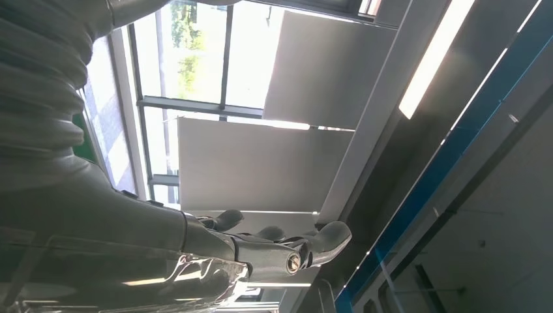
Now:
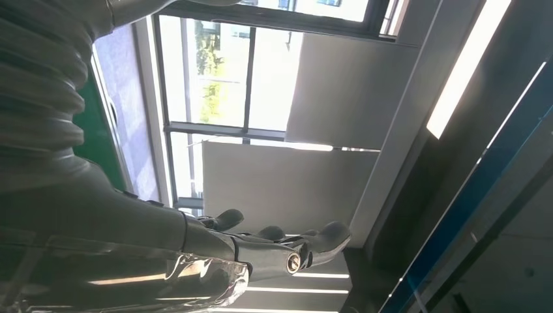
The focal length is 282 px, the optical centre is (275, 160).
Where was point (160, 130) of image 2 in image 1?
[133, 104]
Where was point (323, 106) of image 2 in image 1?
[300, 85]
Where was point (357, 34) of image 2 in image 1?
[336, 12]
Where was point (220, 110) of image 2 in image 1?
[196, 86]
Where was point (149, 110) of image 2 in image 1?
[120, 83]
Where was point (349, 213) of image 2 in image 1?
[324, 191]
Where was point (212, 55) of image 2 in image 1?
[189, 28]
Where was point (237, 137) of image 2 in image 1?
[214, 113]
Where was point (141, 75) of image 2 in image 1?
[111, 45]
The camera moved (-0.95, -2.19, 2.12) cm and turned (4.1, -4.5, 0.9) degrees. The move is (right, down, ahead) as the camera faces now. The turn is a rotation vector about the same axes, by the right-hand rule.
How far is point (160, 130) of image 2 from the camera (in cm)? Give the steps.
In image 1: (133, 104)
Lens distortion: small
With the camera's turn undone = (133, 104) rotated by (-4.1, 4.5, -0.9) degrees = (160, 128)
Disparity in y = 128 − 130 = -2 px, too small to triangulate
Depth ≈ 314.4 cm
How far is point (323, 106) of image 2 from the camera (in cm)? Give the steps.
In image 1: (300, 85)
Lens distortion: small
With the camera's turn undone = (300, 85) rotated by (-4.1, 4.5, -0.9) degrees = (321, 105)
Disparity in x = 321 − 323 = -2 px, too small to triangulate
Depth ≈ 328.9 cm
